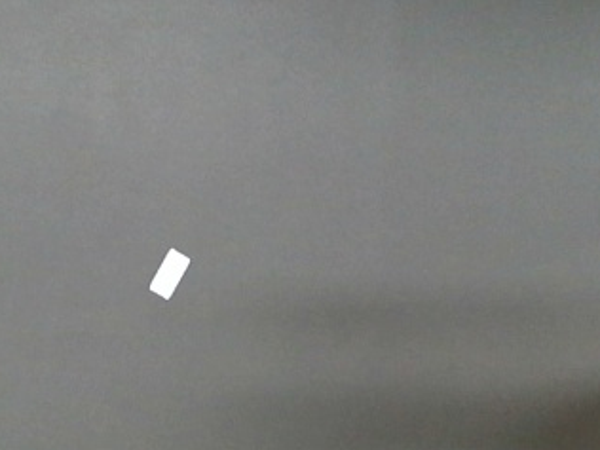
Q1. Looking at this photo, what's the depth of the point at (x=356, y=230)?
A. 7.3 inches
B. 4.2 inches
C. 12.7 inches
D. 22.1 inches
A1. D

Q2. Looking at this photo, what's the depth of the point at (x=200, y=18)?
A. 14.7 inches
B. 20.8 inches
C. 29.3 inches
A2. B

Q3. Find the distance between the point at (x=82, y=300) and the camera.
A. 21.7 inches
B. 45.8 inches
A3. A

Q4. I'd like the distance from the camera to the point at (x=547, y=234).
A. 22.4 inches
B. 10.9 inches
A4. A

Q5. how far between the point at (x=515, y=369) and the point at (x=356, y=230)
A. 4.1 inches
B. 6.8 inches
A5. B

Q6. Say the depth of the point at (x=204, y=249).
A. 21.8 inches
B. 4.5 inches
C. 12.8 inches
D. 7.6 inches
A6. A

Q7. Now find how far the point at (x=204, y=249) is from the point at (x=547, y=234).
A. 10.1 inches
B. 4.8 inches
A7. A

